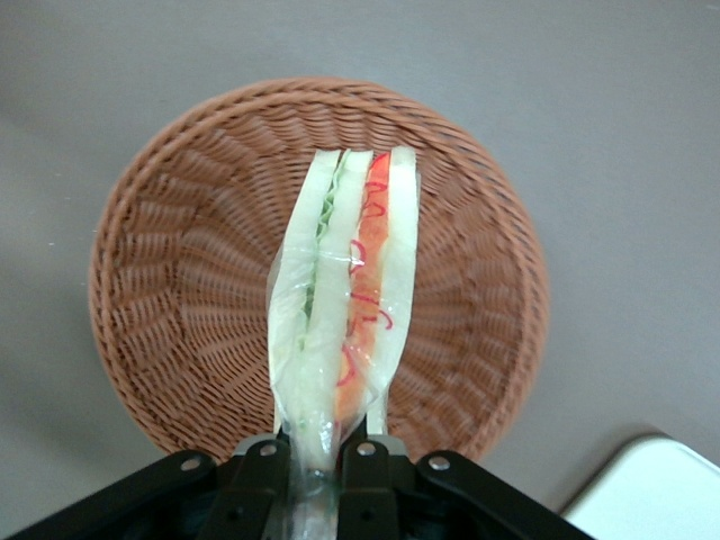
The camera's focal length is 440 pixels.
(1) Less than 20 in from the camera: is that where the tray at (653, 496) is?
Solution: yes
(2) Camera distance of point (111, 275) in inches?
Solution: Point (111, 275) lies at roughly 11 in from the camera.
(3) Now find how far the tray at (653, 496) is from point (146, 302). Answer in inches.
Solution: From point (146, 302) to the tray at (653, 496) it is 17 in.
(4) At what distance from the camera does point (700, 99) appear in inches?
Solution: Along the camera's viewing axis, point (700, 99) is 12 in out.
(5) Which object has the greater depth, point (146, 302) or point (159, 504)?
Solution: Comparing point (159, 504) and point (146, 302), the more distant object is point (146, 302).
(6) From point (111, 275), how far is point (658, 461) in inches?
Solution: A string stretched from point (111, 275) to point (658, 461) would measure 17 in.
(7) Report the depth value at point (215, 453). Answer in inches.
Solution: From where the picture was taken, point (215, 453) is about 12 in away.
